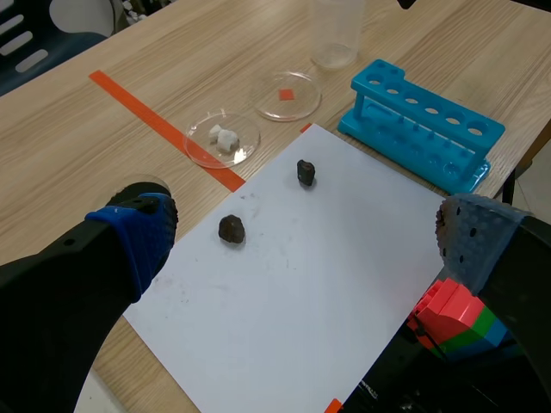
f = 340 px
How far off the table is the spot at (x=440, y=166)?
1.6 cm

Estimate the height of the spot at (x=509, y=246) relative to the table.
22.8 cm

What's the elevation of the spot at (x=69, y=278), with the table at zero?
23.8 cm

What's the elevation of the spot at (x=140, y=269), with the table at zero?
21.5 cm

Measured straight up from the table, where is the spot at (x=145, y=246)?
21.8 cm

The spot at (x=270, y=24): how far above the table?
0.0 cm

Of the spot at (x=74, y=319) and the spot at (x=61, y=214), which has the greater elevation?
the spot at (x=74, y=319)

